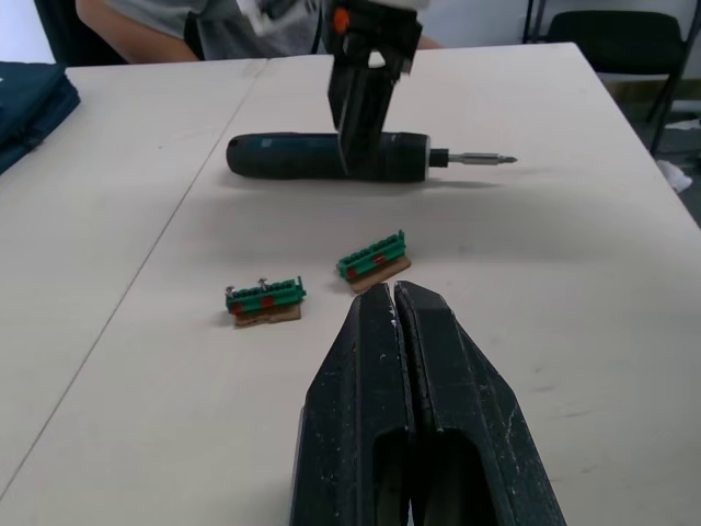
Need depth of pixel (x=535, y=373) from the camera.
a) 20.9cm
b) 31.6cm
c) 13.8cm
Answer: a) 20.9cm
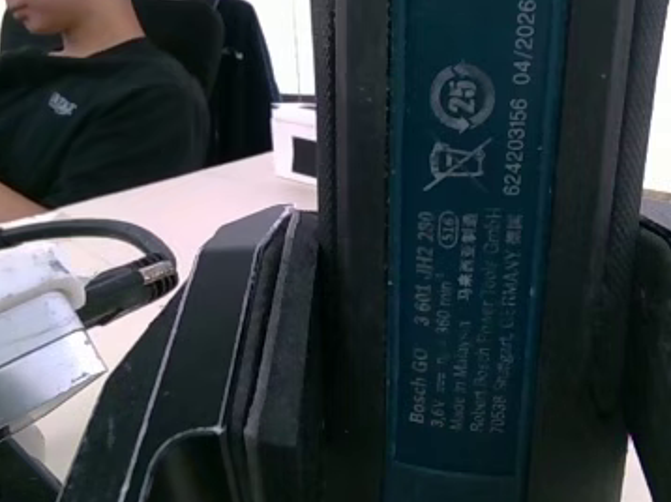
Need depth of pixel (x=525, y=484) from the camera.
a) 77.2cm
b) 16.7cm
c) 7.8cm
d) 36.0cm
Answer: c) 7.8cm
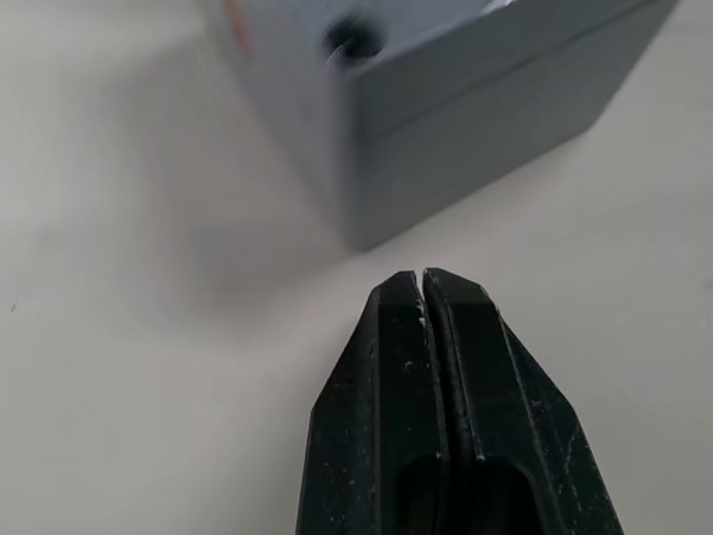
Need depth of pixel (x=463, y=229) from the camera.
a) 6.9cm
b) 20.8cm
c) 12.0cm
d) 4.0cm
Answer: c) 12.0cm
